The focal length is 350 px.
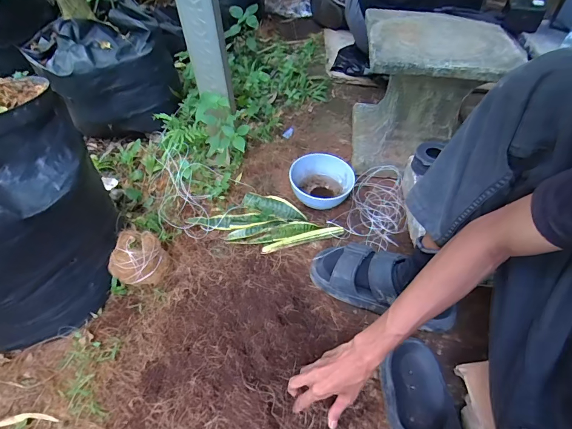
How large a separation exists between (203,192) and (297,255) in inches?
10.85

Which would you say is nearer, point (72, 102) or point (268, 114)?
point (72, 102)

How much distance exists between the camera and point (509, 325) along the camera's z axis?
1.345 feet

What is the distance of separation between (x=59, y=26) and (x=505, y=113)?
38.88 inches

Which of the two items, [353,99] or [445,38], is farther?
[353,99]

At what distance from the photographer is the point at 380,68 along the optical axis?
2.243ft

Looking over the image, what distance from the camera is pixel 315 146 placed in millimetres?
969

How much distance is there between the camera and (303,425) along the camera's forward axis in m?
0.530

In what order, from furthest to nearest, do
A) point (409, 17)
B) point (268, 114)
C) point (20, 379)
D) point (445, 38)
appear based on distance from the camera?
1. point (268, 114)
2. point (409, 17)
3. point (445, 38)
4. point (20, 379)

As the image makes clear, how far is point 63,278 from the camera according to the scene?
58.3cm

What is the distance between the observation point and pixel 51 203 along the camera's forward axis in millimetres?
505

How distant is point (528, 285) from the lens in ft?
1.262

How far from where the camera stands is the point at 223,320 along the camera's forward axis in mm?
588

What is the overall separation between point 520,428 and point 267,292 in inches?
15.44

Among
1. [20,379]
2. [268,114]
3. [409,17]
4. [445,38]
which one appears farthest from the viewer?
[268,114]

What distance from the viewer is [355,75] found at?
1173mm

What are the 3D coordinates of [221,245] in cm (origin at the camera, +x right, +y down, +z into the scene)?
(-13.6, 6.6, 74.6)

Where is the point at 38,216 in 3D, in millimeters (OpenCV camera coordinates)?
(-338, 2, 496)

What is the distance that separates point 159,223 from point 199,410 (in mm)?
401

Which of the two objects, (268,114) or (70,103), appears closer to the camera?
(70,103)

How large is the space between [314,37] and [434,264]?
1.273 metres

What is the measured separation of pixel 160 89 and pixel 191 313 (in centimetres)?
62.7

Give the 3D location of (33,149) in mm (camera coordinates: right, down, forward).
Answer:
(-363, -93, 521)
